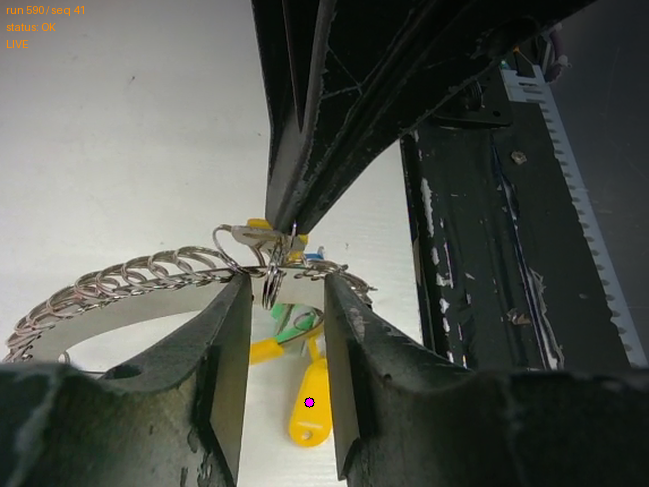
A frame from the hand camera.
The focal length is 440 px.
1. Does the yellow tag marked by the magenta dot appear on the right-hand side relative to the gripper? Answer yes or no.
yes
